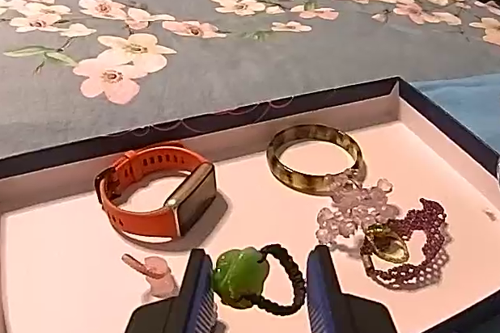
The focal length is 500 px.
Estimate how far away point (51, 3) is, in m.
0.711
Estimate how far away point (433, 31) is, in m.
0.745
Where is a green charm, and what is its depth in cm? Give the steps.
Position in the image: (240, 272)
Endpoints: (229, 306), (249, 248)
Span in the image = sqrt((249 - 229)^2 + (306 - 248)^2) = 61 px
Real span: about 1.5 cm
Distance from the camera = focal length * real span / span in the image = 500 * 1.5 / 61 = 12.3 cm
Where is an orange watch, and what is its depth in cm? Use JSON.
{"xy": [191, 200], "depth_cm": 26.2}
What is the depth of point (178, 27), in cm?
68.1
